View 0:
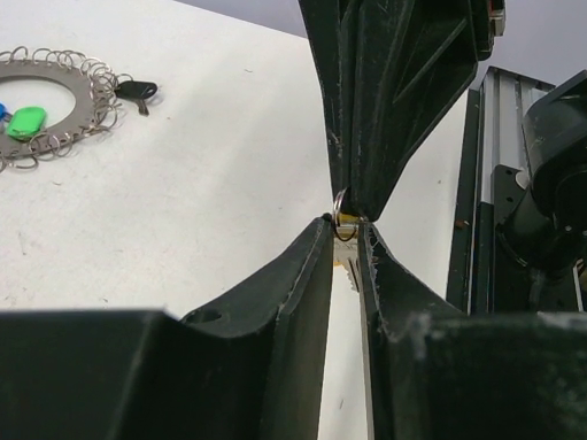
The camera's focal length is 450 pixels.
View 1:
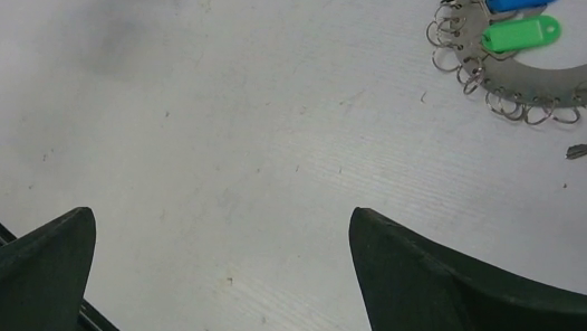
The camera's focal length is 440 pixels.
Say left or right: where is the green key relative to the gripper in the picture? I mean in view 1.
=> right
